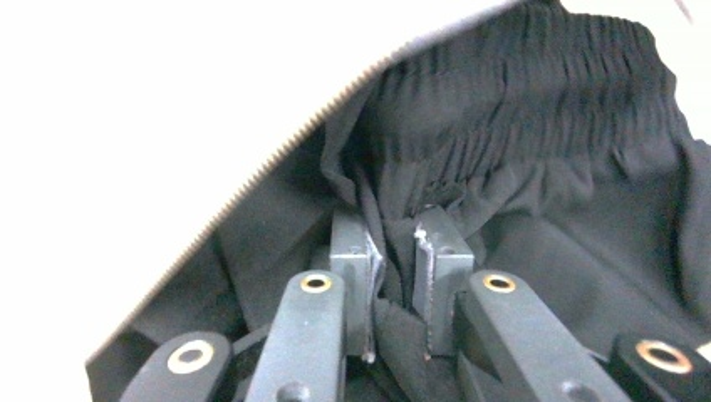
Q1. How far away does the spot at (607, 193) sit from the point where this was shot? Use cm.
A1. 15.4 cm.

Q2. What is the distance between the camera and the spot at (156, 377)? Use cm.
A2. 5.0 cm.

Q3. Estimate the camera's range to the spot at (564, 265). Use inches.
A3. 5.5 in.

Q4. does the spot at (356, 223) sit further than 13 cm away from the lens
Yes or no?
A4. No.

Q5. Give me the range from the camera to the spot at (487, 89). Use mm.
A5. 127 mm.

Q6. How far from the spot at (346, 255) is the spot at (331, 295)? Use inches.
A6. 0.5 in.

